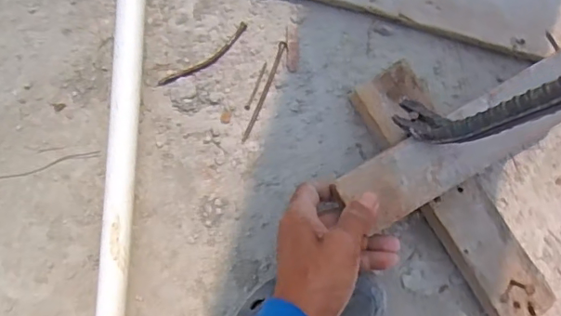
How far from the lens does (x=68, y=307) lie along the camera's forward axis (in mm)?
438

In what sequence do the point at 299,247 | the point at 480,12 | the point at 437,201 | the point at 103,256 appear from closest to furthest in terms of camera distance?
the point at 299,247 → the point at 103,256 → the point at 437,201 → the point at 480,12

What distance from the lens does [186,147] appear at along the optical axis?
0.476m

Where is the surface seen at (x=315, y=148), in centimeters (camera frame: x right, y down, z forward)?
(3.3, -0.9, 49.8)

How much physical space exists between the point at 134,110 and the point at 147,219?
3.88 inches

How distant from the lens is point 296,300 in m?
0.358

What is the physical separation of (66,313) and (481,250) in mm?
371

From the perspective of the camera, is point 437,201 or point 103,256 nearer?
point 103,256

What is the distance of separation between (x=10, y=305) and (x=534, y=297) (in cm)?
46.3

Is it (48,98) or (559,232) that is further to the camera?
(559,232)

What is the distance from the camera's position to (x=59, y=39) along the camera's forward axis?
0.463 metres

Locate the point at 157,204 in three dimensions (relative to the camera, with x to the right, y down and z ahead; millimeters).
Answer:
(-112, 42, 465)

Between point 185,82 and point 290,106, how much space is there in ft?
0.334

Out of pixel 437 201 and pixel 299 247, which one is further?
pixel 437 201

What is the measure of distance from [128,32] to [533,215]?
43.2 centimetres

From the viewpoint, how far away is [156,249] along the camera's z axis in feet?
1.515

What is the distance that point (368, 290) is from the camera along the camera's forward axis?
44.9 centimetres

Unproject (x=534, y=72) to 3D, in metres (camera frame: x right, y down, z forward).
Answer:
(0.218, -0.073, 0.463)

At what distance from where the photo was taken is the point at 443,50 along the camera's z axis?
1.760 feet

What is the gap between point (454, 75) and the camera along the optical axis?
0.538 meters

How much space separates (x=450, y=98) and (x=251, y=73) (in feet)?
0.669

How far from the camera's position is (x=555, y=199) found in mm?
545

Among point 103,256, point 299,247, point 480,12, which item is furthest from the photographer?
point 480,12
